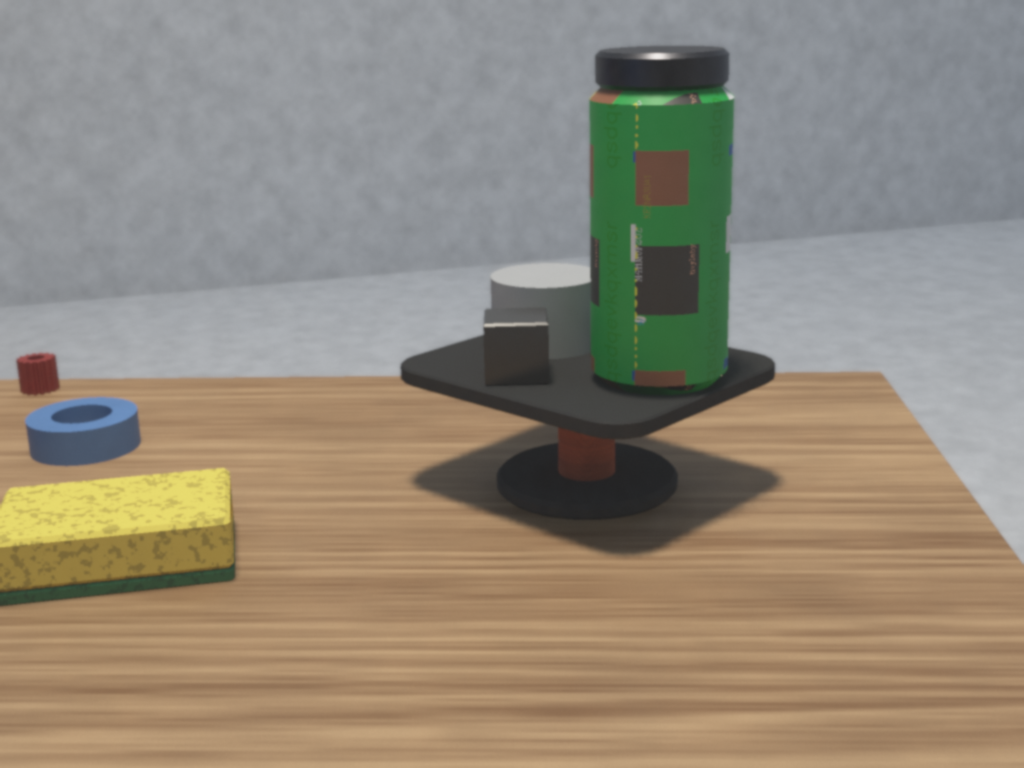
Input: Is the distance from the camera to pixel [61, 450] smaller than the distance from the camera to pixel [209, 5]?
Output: Yes
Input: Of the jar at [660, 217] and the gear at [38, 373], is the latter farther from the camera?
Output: Yes
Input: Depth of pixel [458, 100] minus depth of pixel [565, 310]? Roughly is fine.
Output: The camera's distance to pixel [458, 100] is greater than its distance to pixel [565, 310] by 3265mm.
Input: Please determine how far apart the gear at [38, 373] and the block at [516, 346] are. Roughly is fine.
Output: The direct distance between the gear at [38, 373] and the block at [516, 346] works out to 363mm.
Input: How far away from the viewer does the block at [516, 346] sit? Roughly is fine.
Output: The depth of the block at [516, 346] is 593mm.
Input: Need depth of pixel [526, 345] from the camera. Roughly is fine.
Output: The estimated depth of pixel [526, 345] from the camera is 593mm.
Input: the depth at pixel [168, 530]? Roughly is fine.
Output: Pixel [168, 530] has a depth from the camera of 547mm.
